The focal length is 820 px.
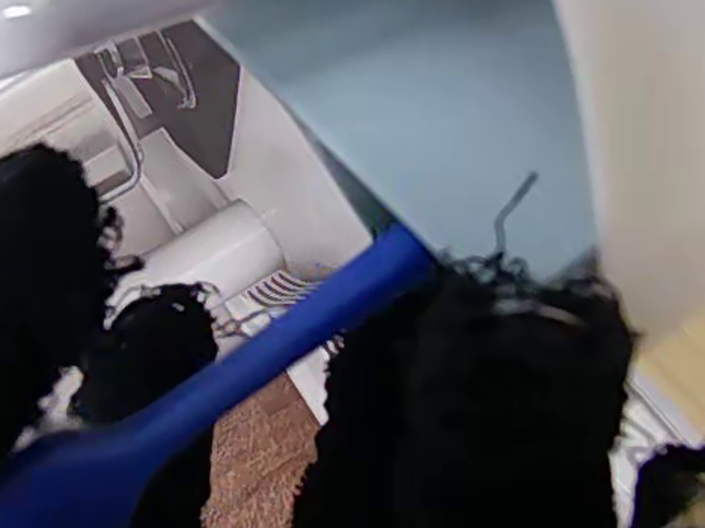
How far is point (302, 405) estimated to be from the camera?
462 mm

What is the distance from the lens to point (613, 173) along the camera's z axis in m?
0.07

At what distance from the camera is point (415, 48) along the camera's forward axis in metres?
0.10

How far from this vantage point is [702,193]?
0.07 metres

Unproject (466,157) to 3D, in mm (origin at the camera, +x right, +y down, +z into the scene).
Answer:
(12, -11, 89)

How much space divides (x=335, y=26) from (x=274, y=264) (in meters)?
0.41

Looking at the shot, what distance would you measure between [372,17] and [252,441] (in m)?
0.39

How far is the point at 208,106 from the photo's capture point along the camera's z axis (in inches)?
22.43

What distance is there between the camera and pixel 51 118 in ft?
1.89

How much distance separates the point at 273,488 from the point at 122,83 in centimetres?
31.4

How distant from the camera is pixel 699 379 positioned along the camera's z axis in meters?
0.33

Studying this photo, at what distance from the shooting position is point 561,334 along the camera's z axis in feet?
0.24

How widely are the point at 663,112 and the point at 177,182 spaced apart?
1.652 ft

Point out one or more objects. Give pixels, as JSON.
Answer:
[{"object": "blue toothbrush", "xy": [170, 427]}]

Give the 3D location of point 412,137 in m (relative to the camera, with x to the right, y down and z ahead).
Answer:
(0.006, -0.014, 0.092)
